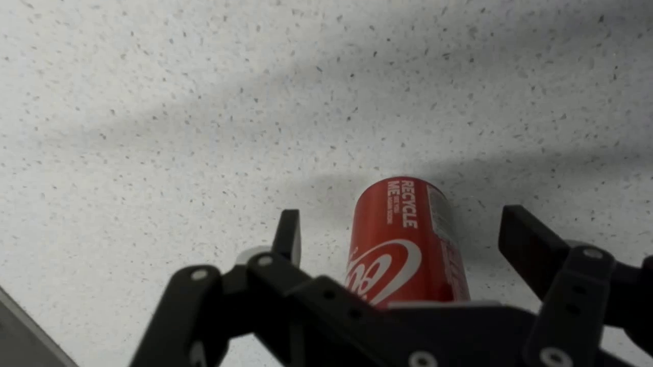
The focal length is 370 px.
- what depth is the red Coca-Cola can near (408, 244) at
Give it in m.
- Looks like 0.169 m.
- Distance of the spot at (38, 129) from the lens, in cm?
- It's 23.2 cm away.
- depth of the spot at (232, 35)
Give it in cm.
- Estimated at 18.6 cm.
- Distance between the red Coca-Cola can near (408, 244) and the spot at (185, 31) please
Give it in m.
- About 0.151 m apart.
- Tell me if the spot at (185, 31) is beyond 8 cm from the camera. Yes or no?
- yes
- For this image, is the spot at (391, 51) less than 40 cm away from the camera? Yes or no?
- yes
